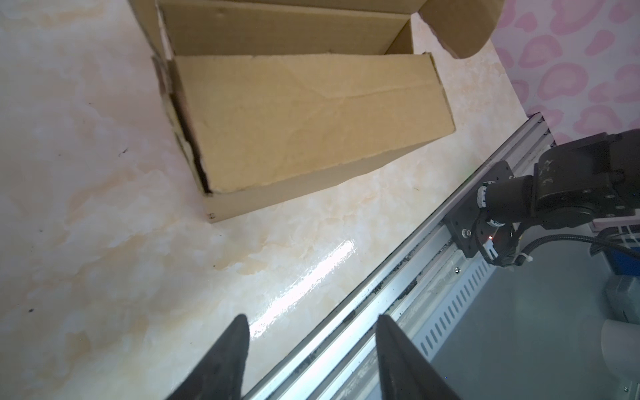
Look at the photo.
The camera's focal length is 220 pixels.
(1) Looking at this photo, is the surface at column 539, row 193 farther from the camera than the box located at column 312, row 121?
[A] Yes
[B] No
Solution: [A]
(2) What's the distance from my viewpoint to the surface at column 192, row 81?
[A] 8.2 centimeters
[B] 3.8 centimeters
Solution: [A]
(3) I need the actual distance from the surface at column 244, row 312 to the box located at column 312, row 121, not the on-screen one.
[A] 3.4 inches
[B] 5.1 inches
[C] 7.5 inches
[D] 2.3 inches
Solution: [C]
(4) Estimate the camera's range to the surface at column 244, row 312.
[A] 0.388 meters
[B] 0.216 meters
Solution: [B]
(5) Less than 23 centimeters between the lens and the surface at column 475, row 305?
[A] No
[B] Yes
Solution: [A]
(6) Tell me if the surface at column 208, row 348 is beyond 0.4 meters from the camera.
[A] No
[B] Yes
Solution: [A]
